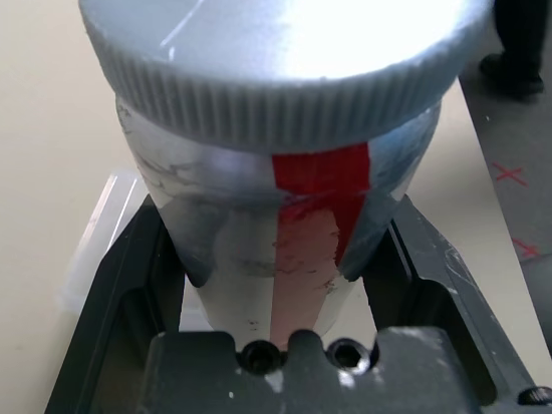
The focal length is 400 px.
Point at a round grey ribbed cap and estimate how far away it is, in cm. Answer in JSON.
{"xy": [261, 42], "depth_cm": 4.7}
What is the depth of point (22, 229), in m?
0.248
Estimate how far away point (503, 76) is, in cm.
135.9
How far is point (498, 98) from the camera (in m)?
1.378
